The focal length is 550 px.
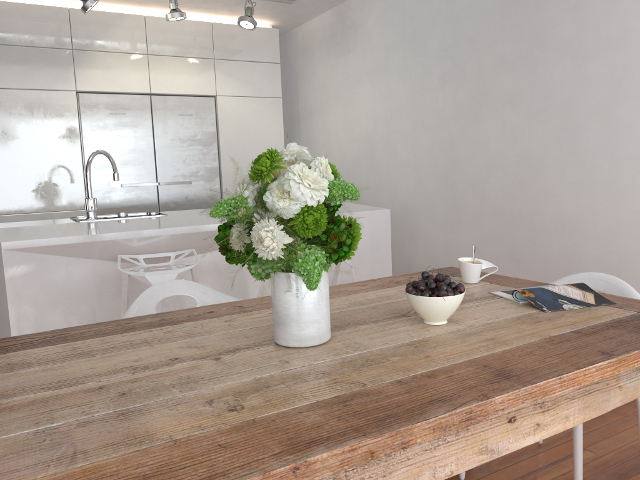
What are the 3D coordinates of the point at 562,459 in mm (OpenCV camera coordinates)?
(917, 829, 2092)

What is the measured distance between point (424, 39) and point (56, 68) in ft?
8.96

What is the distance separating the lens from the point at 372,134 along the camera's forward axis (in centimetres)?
440

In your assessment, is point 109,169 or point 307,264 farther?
point 109,169

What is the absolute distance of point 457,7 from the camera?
11.4 feet

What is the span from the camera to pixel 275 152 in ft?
3.72

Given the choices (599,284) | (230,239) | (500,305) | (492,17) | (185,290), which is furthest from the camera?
(492,17)

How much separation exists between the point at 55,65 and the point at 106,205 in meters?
1.11

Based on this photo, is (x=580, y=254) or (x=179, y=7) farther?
(x=179, y=7)

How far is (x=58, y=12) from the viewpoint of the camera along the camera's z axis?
13.7 feet

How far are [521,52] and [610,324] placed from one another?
225 centimetres

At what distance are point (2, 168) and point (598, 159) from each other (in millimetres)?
3946

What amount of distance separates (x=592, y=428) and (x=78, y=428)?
7.12 feet

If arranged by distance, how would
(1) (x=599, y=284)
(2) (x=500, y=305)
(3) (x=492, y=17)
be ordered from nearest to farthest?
(2) (x=500, y=305) < (1) (x=599, y=284) < (3) (x=492, y=17)

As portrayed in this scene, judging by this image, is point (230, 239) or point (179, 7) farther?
point (179, 7)

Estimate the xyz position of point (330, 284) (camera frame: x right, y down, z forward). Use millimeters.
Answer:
(62, 269, 3331)

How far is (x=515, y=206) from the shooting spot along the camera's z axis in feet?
10.6

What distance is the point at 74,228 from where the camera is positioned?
2.82 meters

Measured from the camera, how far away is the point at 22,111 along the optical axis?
161 inches

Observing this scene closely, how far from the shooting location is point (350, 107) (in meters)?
4.63

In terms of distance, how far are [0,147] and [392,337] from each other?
12.6 ft

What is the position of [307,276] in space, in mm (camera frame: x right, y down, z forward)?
(-25, 75, 1132)

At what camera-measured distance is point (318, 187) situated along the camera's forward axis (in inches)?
43.6
